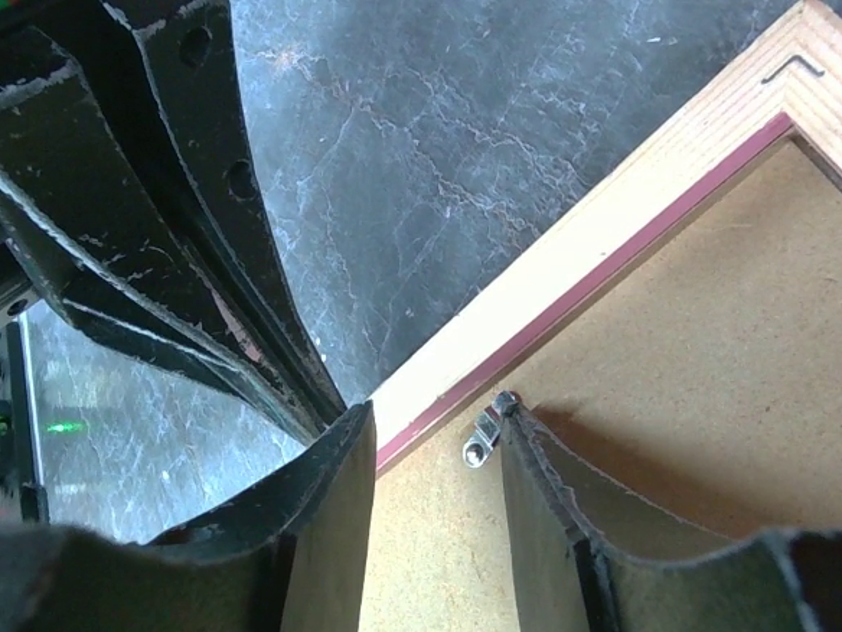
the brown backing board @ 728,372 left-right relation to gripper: Right
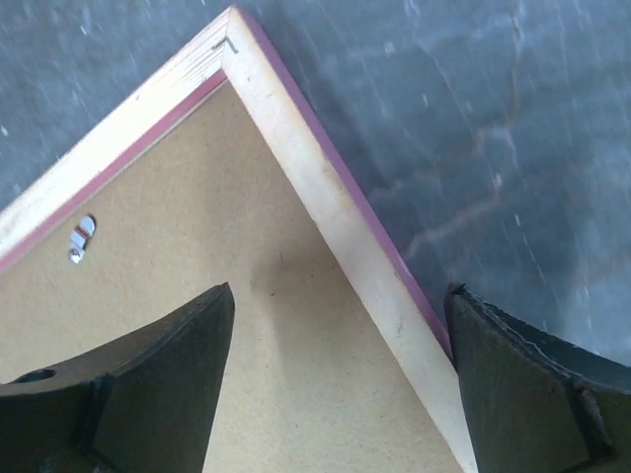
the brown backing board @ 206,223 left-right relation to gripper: Left
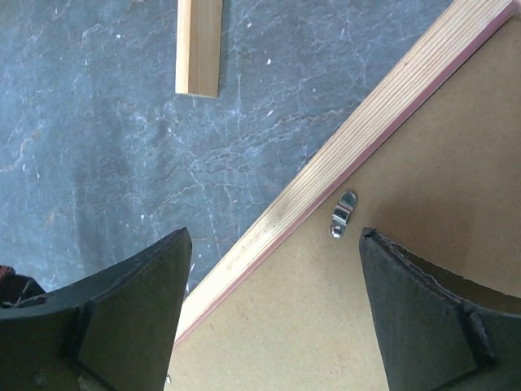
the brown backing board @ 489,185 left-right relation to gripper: Right
